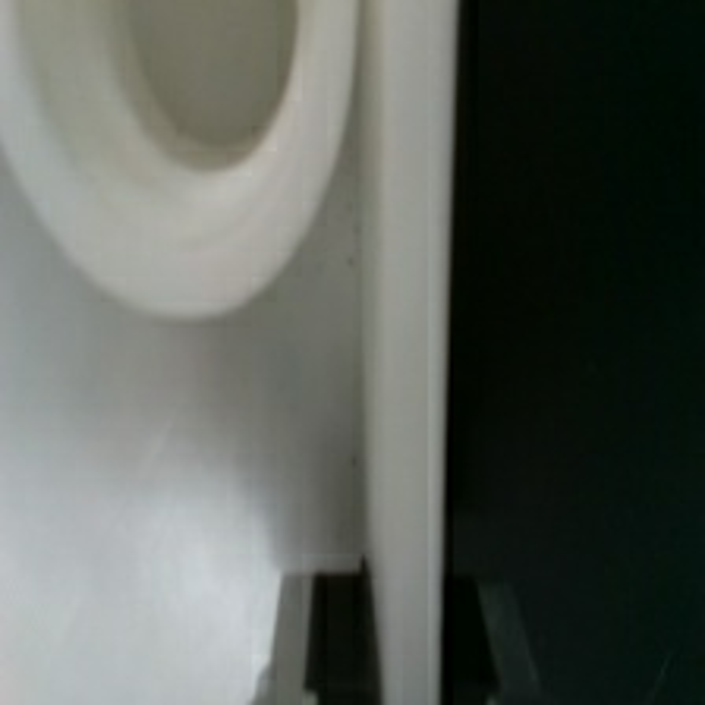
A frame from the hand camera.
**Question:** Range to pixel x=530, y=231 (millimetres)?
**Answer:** Roughly 89 millimetres from the viewpoint.

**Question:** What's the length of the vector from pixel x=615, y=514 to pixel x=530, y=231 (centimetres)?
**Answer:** 4.0 centimetres or so.

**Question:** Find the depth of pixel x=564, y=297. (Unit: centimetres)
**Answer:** About 9.2 centimetres from the camera.

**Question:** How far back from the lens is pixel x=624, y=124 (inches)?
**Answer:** 3.4 inches from the camera.

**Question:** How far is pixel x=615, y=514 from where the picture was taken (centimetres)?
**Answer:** I'd estimate 10.1 centimetres.

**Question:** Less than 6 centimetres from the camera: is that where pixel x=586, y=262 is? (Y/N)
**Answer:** N

